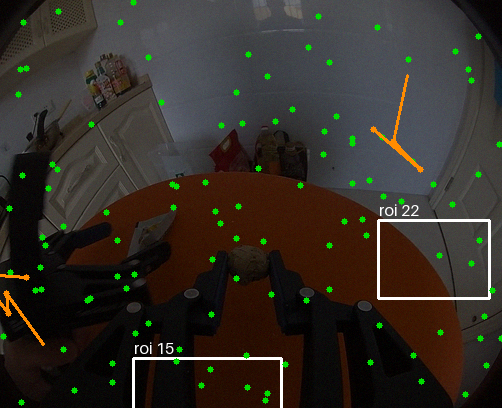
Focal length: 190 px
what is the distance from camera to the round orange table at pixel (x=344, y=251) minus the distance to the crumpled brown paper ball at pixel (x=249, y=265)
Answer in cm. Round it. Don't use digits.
four centimetres
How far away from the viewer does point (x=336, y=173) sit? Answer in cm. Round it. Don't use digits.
one hundred three centimetres
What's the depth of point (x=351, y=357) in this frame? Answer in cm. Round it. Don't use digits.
five centimetres
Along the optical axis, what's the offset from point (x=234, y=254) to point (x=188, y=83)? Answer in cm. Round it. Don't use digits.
sixty-eight centimetres
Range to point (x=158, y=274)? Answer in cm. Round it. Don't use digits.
sixteen centimetres
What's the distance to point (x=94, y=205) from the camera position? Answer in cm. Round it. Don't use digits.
sixty-two centimetres
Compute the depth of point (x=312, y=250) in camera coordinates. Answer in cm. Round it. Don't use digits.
fifteen centimetres
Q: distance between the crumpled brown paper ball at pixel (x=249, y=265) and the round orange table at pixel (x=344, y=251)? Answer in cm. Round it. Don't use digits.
nine centimetres
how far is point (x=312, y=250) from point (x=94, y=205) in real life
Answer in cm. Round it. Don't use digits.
eighty-three centimetres
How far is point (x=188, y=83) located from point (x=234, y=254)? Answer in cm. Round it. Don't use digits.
ninety-eight centimetres
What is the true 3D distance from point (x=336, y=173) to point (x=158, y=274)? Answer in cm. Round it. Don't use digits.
one hundred ten centimetres
